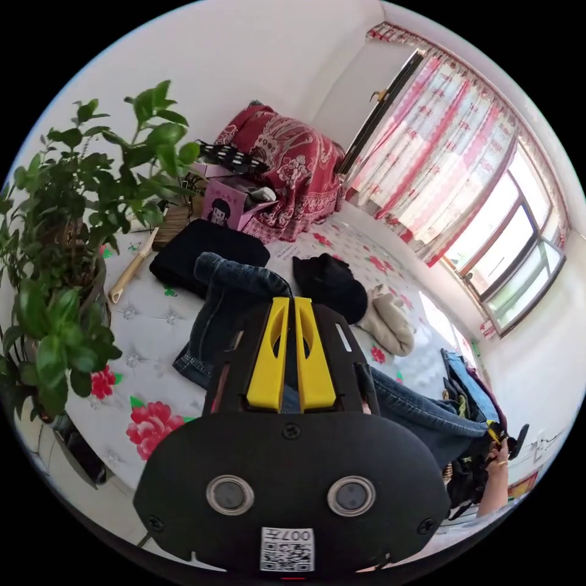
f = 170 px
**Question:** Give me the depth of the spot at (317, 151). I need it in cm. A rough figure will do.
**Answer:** 67

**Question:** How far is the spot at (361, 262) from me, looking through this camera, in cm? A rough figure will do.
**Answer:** 113

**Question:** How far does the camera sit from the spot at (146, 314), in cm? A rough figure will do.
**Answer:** 33

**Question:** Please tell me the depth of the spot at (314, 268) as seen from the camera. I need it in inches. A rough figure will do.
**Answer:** 27

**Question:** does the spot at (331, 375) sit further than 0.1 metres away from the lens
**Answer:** No.

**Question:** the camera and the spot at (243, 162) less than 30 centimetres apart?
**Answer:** No.

